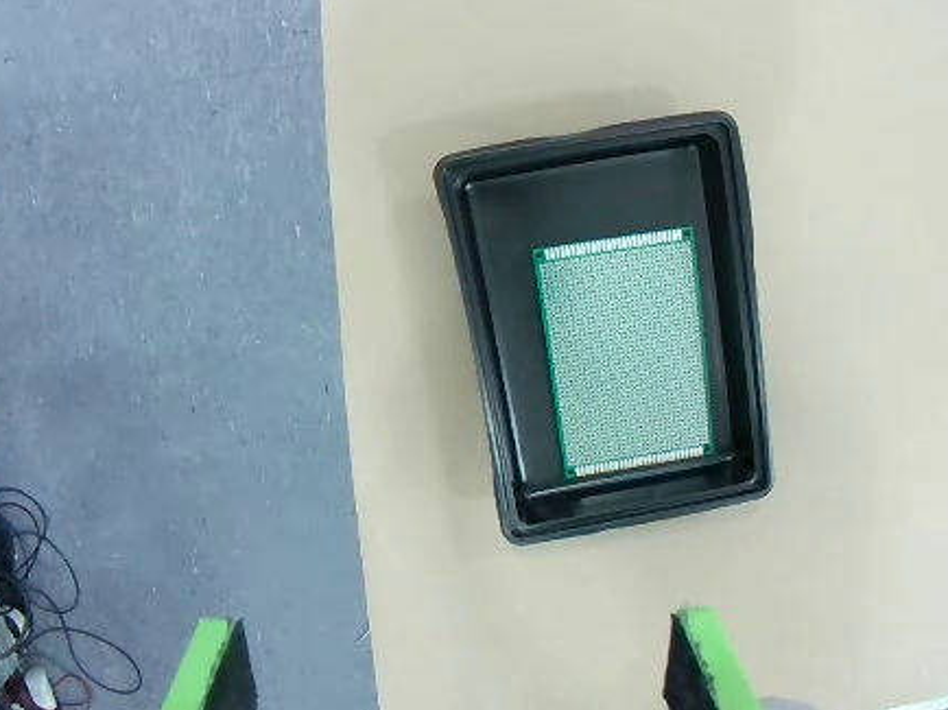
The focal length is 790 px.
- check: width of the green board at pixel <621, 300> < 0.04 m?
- no
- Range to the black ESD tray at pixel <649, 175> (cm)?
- Around 35.8 cm.
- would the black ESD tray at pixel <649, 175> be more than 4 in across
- yes
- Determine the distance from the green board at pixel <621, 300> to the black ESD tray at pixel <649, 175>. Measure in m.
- Looks like 0.063 m.
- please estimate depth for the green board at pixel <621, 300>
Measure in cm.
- That's 37.9 cm.
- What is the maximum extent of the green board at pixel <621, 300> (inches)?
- Looks like 4.7 in.
